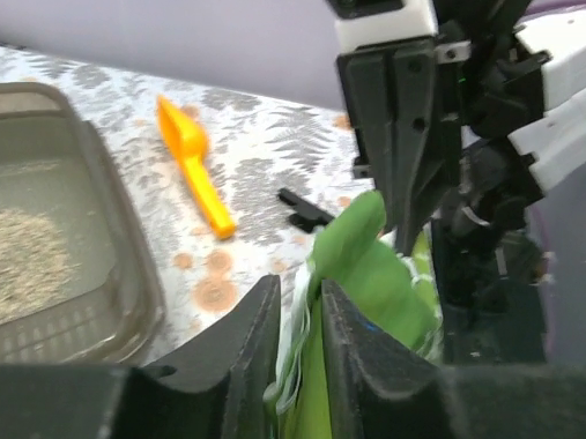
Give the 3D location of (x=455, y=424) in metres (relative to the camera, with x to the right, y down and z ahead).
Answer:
(0.011, 0.014, 0.030)

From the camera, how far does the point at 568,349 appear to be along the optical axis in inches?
18.84

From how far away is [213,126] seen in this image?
663 millimetres

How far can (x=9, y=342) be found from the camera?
339mm

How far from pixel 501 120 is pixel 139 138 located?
0.47m

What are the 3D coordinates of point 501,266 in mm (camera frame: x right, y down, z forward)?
(252, 57, 538)

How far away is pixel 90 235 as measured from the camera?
50.2cm

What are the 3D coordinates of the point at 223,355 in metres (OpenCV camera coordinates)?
(-0.013, 0.025, 0.083)

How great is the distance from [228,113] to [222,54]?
11.7cm

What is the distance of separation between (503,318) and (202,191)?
1.220 feet

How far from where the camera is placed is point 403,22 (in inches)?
10.41

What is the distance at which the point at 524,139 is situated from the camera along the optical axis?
434 millimetres

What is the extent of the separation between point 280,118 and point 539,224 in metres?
0.40

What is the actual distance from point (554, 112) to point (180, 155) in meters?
0.41

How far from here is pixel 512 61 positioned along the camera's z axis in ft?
1.14

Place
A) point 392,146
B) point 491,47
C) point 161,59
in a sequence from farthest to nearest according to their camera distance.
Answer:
point 161,59
point 491,47
point 392,146

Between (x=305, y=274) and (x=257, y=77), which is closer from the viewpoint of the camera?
(x=305, y=274)

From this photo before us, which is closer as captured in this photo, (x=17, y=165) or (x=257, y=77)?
(x=17, y=165)

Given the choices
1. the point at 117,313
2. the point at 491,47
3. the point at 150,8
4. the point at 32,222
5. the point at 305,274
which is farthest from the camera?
the point at 150,8

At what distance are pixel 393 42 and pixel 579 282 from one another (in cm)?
44.0

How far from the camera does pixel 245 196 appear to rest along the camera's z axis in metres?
0.58

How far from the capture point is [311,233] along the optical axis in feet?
1.80

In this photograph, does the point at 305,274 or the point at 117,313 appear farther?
the point at 117,313
